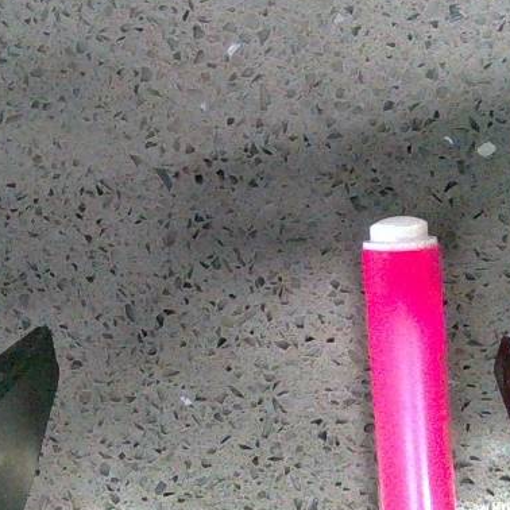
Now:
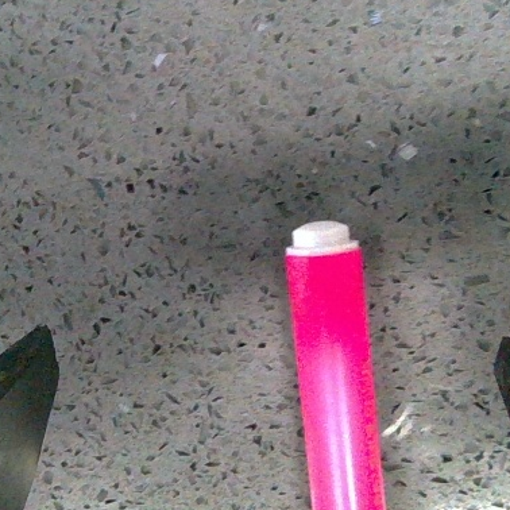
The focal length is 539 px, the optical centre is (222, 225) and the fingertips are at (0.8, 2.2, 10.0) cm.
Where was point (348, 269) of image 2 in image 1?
[428, 265]
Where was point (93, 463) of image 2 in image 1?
[152, 455]
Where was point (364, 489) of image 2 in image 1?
[438, 486]
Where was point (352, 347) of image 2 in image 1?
[429, 344]
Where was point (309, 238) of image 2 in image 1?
[387, 233]
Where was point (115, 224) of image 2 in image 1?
[182, 215]
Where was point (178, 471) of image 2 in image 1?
[240, 465]
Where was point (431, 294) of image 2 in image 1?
[505, 292]
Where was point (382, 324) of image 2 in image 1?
[454, 321]
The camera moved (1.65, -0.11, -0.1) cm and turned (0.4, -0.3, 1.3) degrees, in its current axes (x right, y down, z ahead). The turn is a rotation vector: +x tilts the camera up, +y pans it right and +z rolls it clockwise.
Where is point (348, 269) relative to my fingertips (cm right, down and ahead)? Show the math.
In image 1: (428, 265)
Lens distortion: small
With the camera's turn undone = (428, 265) rotated by (-0.4, 0.3, -1.3) degrees = (432, 264)
Parallax in x = 432 - 348 = 84 px
Pixels from centre = 432 - 222 = 210 px
Depth = (focal length × move right - pixels from centre × move ahead) / parallax = (539 × 1.65 - 210 × (-0.1)) / 84 = (889.35 - (-21)) / 84 = 910.35 / 84 = 10.8 cm
Right of the camera = (x - centre x) × depth / focal length = (348 - 222) × 10.8 / 539 = 2.5 cm
Down from the camera = (y - centre y) × depth / focal length = (269 - 225) × 10.8 / 539 = 0.9 cm
Offset = (right, down, depth) - fingertips = (2.5, 0.9, 10.8) - (0.8, 2.2, 10.0) = (1.7, -1.3, 0.8) cm
Between the fingers? maybe
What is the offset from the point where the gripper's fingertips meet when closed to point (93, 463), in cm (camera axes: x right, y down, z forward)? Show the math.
In image 1: (152, 455)
Lens distortion: small
With the camera's turn undone = (152, 455) rotated by (-0.4, 0.3, -1.3) degrees = (160, 461)
Parallax in x = 160 - 93 = 67 px
Pixels from centre = 160 - 222 = -62 px
Depth = (focal length × move right - pixels from centre × move ahead) / parallax = (539 × 1.65 - (-62) × (-0.1)) / 67 = (889.35 - 6.2) / 67 = 883.15 / 67 = 13.2 cm
Right of the camera = (x - centre x) × depth / focal length = (93 - 222) × 13.2 / 539 = -3.2 cm
Down from the camera = (y - centre y) × depth / focal length = (463 - 225) × 13.2 / 539 = 5.8 cm
Offset = (right, down, depth) - fingertips = (-3.2, 5.8, 13.2) - (0.8, 2.2, 10.0) = (-4.0, 3.6, 3.2) cm
Between the fingers? no
